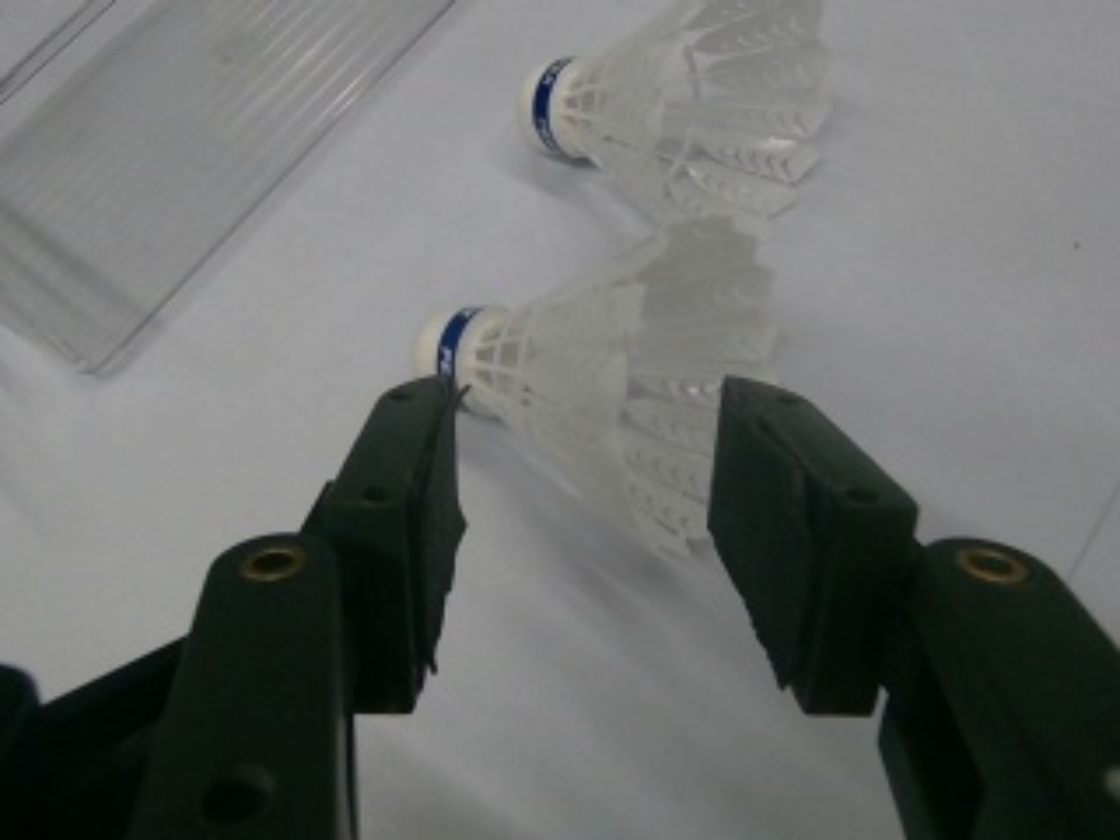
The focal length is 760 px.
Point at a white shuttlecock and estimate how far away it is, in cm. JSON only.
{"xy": [659, 131], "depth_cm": 17.2}
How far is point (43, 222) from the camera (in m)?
0.281
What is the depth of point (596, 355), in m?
0.124
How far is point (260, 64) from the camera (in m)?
0.289
